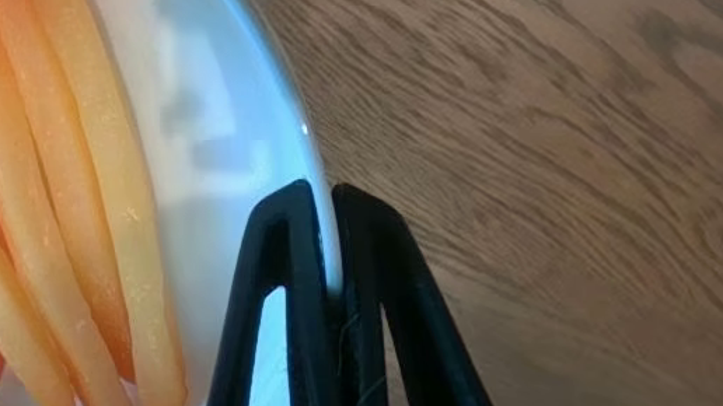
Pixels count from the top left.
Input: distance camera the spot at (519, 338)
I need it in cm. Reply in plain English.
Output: The camera sees the spot at (519, 338) at a depth of 59.4 centimeters.
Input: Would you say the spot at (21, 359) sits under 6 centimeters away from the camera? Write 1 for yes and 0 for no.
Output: 0
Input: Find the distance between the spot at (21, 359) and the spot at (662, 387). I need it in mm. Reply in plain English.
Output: A straight line from the spot at (21, 359) to the spot at (662, 387) would be 539 millimeters long.
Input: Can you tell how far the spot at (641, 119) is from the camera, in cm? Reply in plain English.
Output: The camera sees the spot at (641, 119) at a depth of 54.9 centimeters.
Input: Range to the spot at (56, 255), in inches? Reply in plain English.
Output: The camera sees the spot at (56, 255) at a depth of 5.5 inches.
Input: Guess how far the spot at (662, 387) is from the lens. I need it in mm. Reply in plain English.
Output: Relative to the camera, the spot at (662, 387) sits at a depth of 609 millimeters.
